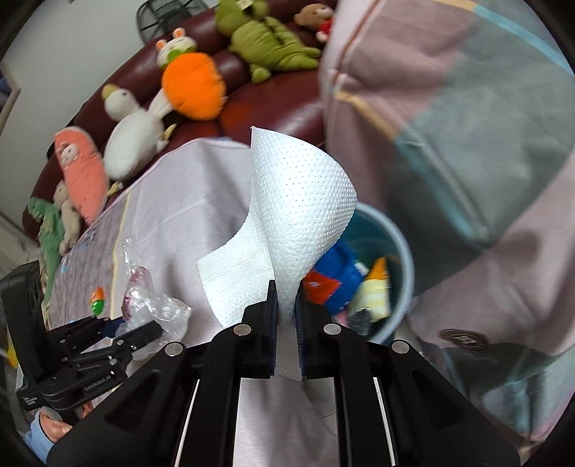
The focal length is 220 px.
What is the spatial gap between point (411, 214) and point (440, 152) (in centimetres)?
10.6

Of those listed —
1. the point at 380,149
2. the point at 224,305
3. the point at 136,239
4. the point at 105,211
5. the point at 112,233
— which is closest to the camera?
the point at 224,305

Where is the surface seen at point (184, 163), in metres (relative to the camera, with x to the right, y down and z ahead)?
(-0.218, -0.147, 0.429)

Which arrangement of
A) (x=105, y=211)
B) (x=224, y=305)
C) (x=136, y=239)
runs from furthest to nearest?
(x=105, y=211)
(x=136, y=239)
(x=224, y=305)

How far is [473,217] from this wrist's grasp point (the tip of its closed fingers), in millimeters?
166

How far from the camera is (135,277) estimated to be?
0.591ft

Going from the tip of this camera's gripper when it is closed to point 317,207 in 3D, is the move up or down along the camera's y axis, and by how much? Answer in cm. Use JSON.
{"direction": "up", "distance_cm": 4.9}

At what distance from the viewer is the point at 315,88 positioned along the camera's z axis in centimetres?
52.5

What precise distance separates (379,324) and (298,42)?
863 mm

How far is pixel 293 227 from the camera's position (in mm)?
109

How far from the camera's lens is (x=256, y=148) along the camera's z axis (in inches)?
4.80

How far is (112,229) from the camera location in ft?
1.47

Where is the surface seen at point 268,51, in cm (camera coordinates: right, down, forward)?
(-5.4, -60.6, 56.0)

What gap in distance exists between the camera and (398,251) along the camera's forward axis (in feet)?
0.84

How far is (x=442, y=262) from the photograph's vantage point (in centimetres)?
20.8

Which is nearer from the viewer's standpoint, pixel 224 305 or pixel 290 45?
pixel 224 305

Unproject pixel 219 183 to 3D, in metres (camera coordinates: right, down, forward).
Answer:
(-0.127, -0.095, 0.412)

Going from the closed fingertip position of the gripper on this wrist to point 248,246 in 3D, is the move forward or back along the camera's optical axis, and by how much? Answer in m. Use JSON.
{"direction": "forward", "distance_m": 0.027}

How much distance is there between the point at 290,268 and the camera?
0.361 ft

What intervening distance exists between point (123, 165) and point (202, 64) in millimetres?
488

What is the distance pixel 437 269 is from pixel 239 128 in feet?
1.94

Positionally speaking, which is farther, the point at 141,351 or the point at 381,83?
the point at 381,83

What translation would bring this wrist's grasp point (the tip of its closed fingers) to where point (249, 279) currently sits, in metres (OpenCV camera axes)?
(-0.023, -0.006, 0.005)

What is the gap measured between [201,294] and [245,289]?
152mm

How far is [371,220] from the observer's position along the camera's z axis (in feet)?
0.97

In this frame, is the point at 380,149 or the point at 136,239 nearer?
the point at 380,149

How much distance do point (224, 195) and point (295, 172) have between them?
318mm
